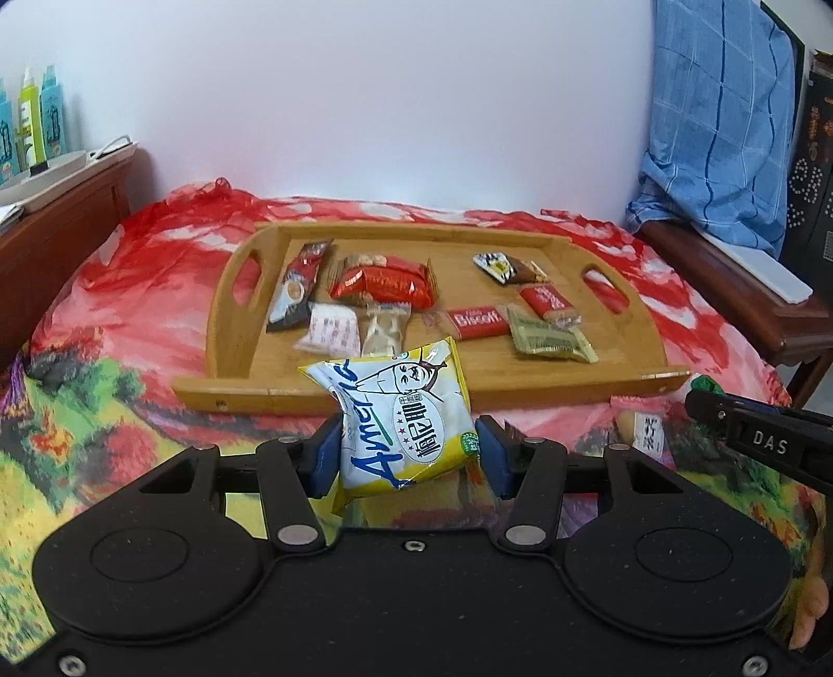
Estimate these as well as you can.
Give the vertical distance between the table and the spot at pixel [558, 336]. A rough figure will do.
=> 27 mm.
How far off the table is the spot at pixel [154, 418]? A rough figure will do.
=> 0 mm.
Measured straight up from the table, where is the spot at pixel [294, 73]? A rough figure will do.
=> 209 mm.
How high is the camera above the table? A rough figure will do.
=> 188 mm.
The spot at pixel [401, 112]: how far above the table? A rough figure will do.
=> 144 mm.
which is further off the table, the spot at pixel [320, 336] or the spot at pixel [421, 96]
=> The spot at pixel [421, 96].
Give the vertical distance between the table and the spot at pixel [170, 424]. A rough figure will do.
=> 0 mm.
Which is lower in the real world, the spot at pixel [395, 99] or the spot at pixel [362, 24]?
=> The spot at pixel [395, 99].
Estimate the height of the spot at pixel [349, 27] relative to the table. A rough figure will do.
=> 289 mm.
